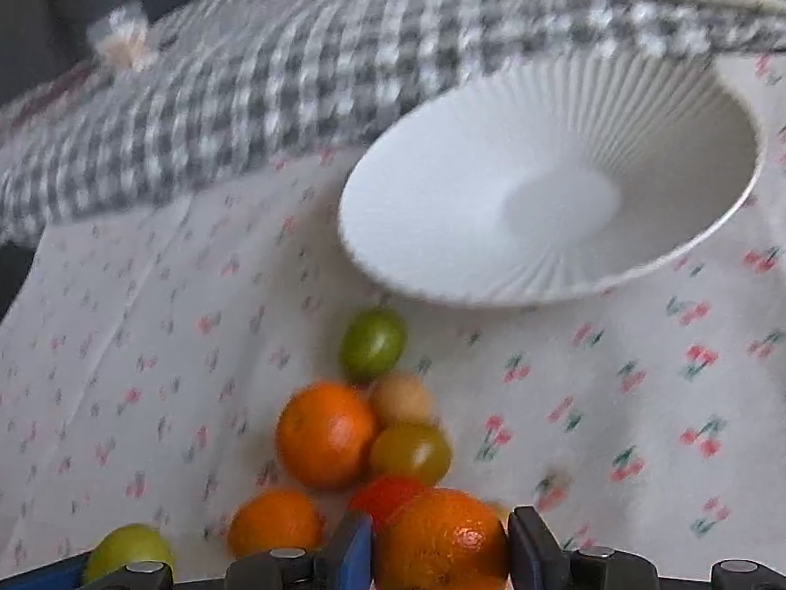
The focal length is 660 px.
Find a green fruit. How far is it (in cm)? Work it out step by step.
Position in the image: (373, 340)
Edges: (345, 331), (397, 361)
Size in the image = sqrt((397 - 345)^2 + (361 - 331)^2) = 60 px
Physical size ≈ 2.7 cm
Depth = focal length * physical size / size in the image = 660 * 2.7 / 60 = 29.7 cm
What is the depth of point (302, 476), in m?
0.255
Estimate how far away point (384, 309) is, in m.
0.298
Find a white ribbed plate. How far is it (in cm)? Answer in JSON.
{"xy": [551, 199], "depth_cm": 34.0}
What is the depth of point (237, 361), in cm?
34.5
